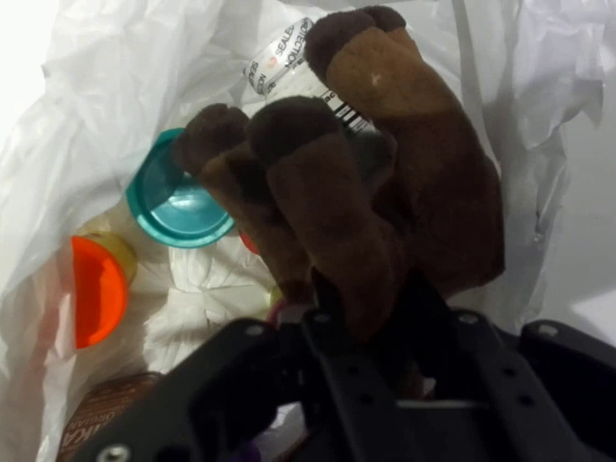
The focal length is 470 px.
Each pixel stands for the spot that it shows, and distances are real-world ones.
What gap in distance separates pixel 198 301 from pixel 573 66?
0.198 metres

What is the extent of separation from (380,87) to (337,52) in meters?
0.017

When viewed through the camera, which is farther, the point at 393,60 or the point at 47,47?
the point at 47,47

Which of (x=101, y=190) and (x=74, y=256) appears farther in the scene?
(x=74, y=256)

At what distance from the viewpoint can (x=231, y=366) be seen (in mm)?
104

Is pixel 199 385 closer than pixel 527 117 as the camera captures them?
Yes

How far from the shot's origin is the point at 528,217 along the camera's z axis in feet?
0.550

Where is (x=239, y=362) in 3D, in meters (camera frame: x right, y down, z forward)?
(-0.016, 0.030, 0.106)

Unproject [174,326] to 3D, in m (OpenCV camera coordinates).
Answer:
(-0.074, 0.053, 0.257)

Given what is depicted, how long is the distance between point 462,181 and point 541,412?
76 millimetres

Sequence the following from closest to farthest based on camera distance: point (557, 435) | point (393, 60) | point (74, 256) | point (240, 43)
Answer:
point (557, 435)
point (393, 60)
point (74, 256)
point (240, 43)

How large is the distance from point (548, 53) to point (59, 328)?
0.661ft

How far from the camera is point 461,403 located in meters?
0.099

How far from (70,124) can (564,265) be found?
10.93 inches

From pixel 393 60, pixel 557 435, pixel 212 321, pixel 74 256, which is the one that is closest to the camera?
pixel 557 435

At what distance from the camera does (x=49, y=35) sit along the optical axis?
8.98 inches

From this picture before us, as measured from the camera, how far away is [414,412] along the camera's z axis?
0.095 metres

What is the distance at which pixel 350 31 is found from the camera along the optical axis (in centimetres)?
14.1

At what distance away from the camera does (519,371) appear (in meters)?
0.100

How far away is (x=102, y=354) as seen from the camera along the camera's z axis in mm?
256

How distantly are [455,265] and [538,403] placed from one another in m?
0.067

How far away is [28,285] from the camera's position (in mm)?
161

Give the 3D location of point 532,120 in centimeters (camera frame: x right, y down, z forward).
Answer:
(7.3, -3.6, 15.9)
